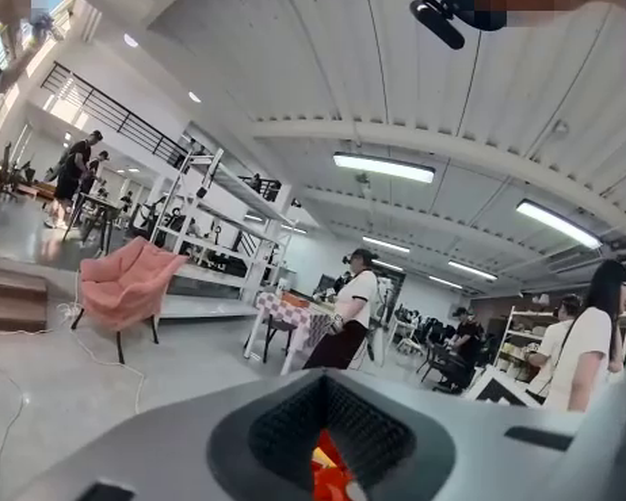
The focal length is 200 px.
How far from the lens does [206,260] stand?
474.2 cm

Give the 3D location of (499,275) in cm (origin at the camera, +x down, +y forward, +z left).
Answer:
(49.8, 380.8, -445.1)

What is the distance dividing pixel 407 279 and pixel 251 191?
4.07m

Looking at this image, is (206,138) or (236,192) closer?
(236,192)

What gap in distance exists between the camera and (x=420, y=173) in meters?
1.93

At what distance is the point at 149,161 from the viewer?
16.285 feet

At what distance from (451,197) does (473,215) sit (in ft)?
1.85

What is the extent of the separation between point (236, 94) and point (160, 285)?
235.5cm

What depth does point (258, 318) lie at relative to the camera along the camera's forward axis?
1.97 m

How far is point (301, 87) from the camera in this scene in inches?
72.72

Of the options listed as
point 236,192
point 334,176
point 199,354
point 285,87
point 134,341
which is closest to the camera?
point 134,341

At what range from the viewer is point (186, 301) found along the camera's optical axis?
2345 millimetres

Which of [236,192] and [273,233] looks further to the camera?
[273,233]

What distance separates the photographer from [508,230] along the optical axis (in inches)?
98.10

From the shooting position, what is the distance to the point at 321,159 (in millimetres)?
3093

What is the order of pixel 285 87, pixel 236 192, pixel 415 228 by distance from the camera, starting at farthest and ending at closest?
1. pixel 415 228
2. pixel 236 192
3. pixel 285 87

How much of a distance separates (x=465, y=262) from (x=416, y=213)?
219.0 centimetres

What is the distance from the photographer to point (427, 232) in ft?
12.82

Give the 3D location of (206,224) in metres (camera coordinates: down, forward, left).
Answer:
(-0.757, 5.259, 2.891)

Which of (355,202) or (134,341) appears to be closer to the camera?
(134,341)

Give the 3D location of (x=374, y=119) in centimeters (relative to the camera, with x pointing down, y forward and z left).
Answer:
(-139.9, 194.8, -63.5)

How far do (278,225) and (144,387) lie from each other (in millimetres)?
3165

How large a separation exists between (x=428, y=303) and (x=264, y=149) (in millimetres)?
4781
